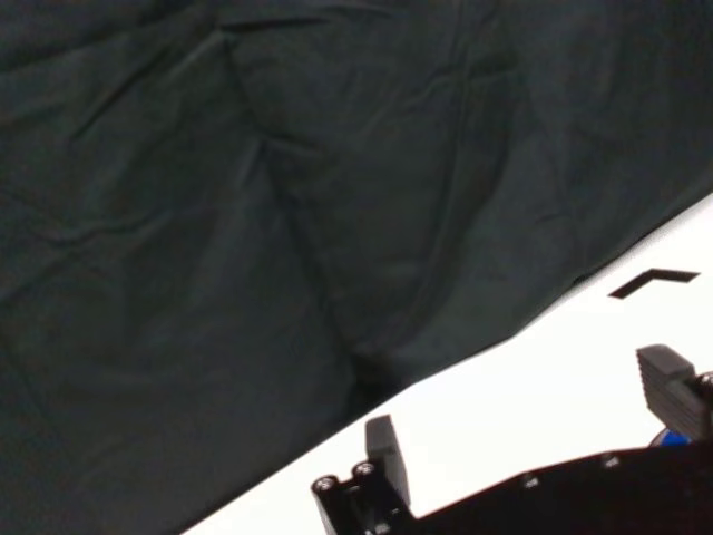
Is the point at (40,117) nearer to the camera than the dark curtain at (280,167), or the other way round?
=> the point at (40,117)
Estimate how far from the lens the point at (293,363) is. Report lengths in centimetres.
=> 42 centimetres
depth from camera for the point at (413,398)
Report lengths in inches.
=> 17 inches
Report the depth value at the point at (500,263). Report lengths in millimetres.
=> 457 millimetres
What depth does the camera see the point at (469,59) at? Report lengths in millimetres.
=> 423 millimetres
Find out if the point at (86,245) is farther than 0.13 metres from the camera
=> yep
